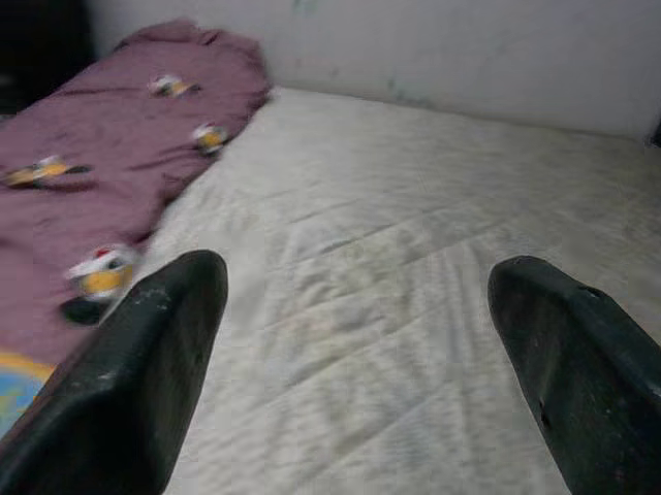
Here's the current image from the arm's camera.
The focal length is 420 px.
What is the distance between the camera and point x=161, y=239, in cm? Roughly is fine.

around 66 cm

Which one is farther, camera-wise: point x=486, y=154 or point x=611, y=226?

point x=486, y=154

depth from camera for point x=481, y=259
[cm] Roughly is fine.

around 71 cm

